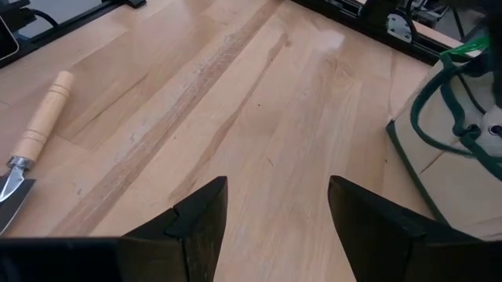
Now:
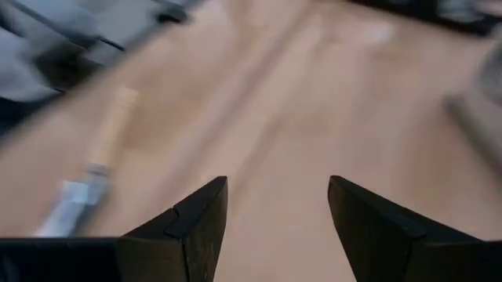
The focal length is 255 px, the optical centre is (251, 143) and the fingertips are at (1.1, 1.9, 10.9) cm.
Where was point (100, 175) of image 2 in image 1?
[29, 171]
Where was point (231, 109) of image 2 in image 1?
[184, 103]
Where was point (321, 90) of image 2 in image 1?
[274, 92]
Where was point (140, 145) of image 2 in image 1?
[76, 136]
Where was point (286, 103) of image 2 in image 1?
[241, 102]
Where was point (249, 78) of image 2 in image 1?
[205, 74]
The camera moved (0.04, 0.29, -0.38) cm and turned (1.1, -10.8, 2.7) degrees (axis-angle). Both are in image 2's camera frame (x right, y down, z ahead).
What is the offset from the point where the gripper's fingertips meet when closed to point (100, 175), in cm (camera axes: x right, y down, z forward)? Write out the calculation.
Match in image 1: (29, 171)
Lens distortion: small
Without the rotation = (29, 171) rotated by (-1.1, 10.8, -2.7) degrees = (103, 180)
Shift in y = 180 - 175 = 5 px, too small to triangulate
Estimated depth ≈ 23.8 cm
Right of the camera ≈ -14.3 cm
Down from the camera ≈ 3.1 cm
From the fingertips = (right, down, depth) - fingertips = (-14.3, 3.1, 23.8) - (1.1, 1.9, 10.9) = (-15.4, 1.2, 12.9) cm
If I closed now, would that point be between the fingertips? no
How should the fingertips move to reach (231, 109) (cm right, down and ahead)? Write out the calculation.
Match in image 1: (184, 103)
Lens distortion: small
Without the rotation = (184, 103) rotated by (-1.1, 10.8, -2.7) degrees = (232, 111)
Shift in y = 111 - 109 = 2 px, too small to triangulate
Estimated depth ≈ 30.0 cm
Right of the camera = (x - centre x) × depth / focal length = (231 - 251) × 30.0 / 255 = -2.4 cm
Down from the camera = (y - centre y) × depth / focal length = (109 - 143) × 30.0 / 255 = -4.0 cm
From the fingertips = (right, down, depth) - fingertips = (-2.4, -4.0, 30.0) - (1.1, 1.9, 10.9) = (-3.5, -5.9, 19.1) cm
If I closed now, would that point be between the fingertips? no
